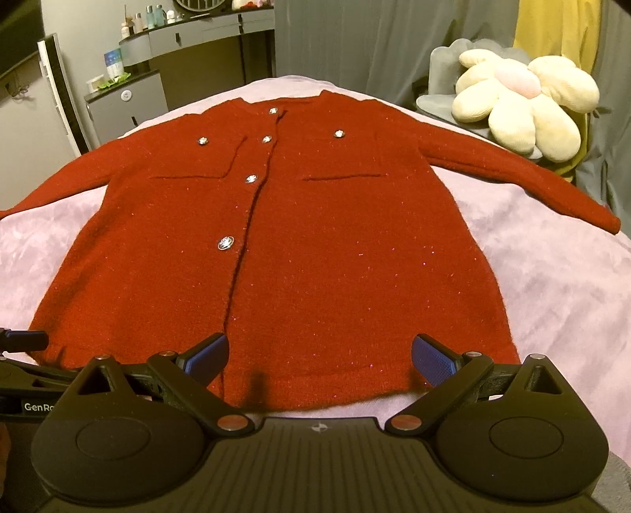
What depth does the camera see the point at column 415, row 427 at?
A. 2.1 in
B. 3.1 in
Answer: A
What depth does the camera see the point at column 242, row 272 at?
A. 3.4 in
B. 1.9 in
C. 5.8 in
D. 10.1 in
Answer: D
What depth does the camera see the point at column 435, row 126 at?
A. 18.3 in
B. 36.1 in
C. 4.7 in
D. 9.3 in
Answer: A
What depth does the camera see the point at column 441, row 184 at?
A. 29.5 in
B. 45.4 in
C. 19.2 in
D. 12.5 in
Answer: D
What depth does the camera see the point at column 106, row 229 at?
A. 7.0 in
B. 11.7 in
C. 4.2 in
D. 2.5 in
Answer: B
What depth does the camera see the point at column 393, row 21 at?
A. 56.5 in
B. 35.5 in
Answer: B
